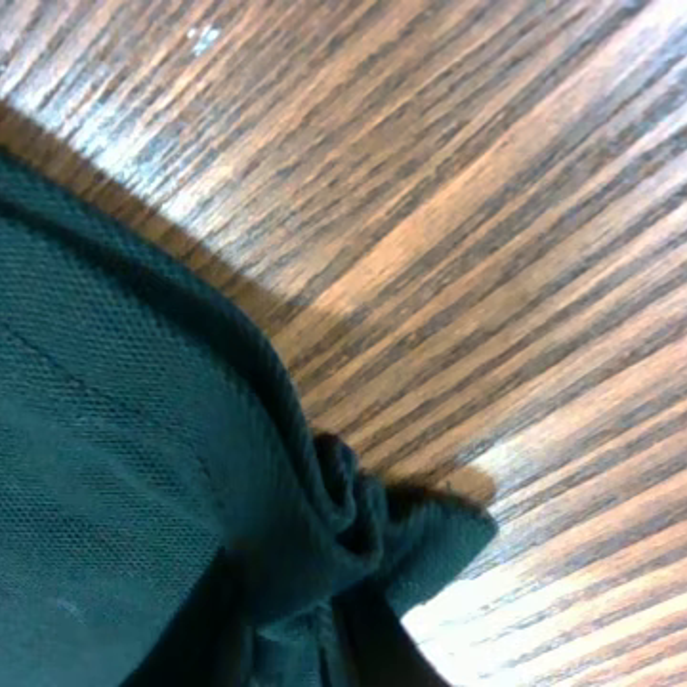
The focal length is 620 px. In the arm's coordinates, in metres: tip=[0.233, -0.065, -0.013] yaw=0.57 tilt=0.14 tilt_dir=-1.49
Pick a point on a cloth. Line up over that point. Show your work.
Cloth: pixel (6, 449)
Spot straight below the gripper: (295, 560)
Error right in the image ≈ -0.041 m
Error up in the image ≈ 0.021 m
Image right, in the arm's axes = (cos(yaw), sin(yaw)) = (cos(0.57), sin(0.57)) = (0.842, 0.540)
Image up, in the arm's axes = (-sin(yaw), cos(yaw)) = (-0.540, 0.842)
Move = error right · image right + error up · image up = -0.041 · (0.842, 0.540) + 0.021 · (-0.540, 0.842) = (-0.046, -0.004) m
New position = tip + move = (0.233, -0.065) + (-0.046, -0.004) = (0.187, -0.069) m
Length of the move = √((-0.046)² + (-0.004)²) = 0.046 m
Lined up before the move (within 0.02 m)? 0.046 ≥ 0.02, so no
